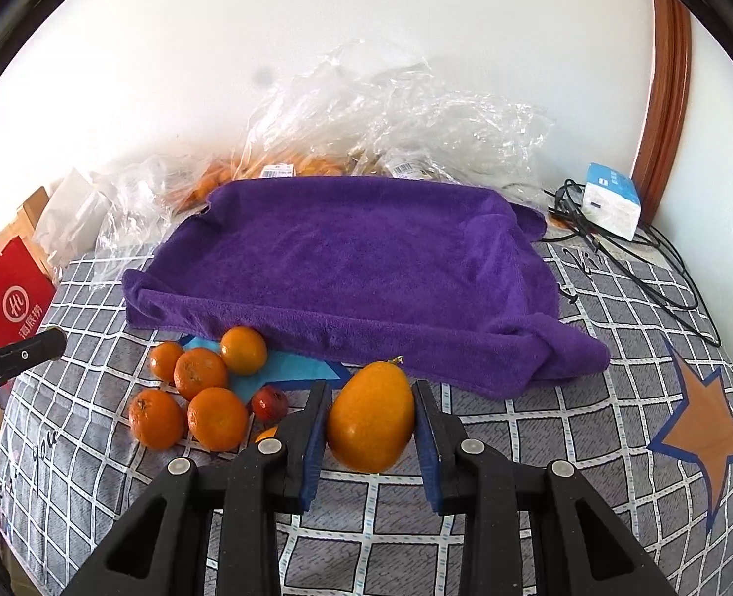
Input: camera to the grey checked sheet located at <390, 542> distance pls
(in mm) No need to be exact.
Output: 121 millimetres.
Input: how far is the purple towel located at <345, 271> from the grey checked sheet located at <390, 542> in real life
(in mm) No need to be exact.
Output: 209 millimetres.
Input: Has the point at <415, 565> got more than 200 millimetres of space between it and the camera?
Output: No.
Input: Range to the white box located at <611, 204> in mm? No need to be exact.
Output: 289 millimetres.
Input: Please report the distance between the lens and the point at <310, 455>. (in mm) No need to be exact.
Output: 73 millimetres.
